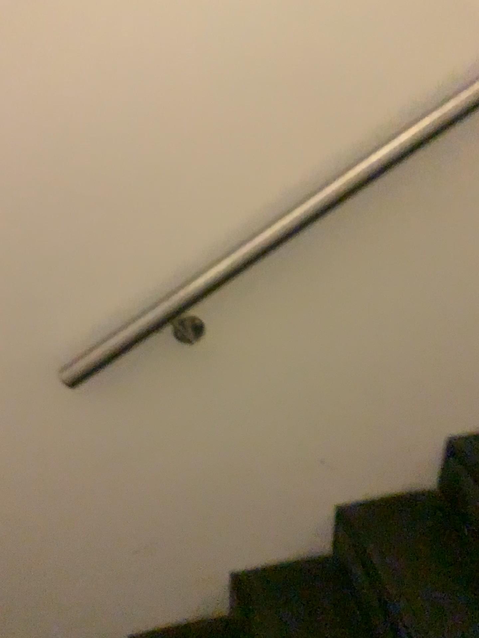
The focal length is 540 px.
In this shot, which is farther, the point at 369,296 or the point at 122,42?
the point at 369,296

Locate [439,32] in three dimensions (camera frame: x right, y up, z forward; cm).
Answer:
(33, 46, 88)

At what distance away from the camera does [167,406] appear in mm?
1091

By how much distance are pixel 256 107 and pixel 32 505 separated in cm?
90

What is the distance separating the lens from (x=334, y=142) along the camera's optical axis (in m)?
0.93

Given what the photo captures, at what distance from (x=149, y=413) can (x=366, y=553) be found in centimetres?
59

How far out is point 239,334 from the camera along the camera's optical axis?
1.05 m

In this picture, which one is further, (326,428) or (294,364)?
(326,428)

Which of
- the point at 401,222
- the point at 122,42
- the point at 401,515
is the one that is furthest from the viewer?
the point at 401,515

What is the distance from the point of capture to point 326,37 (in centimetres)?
84

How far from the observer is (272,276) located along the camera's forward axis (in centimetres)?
101

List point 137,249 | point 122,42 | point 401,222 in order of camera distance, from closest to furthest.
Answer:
point 122,42
point 137,249
point 401,222

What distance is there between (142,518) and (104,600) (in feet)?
0.90

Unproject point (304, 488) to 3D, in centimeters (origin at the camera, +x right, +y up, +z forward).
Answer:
(16, -42, 130)

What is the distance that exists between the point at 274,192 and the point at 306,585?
0.95 m

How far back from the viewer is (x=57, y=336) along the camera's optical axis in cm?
96

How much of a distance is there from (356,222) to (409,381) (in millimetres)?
424

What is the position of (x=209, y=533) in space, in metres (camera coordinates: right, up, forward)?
(-0.07, -0.53, 1.29)

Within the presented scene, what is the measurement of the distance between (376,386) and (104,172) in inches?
28.8

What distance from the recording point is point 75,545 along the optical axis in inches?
47.2

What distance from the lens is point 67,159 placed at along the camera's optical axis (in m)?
0.84

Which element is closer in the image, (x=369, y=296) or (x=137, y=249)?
(x=137, y=249)

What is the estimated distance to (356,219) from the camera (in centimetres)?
100
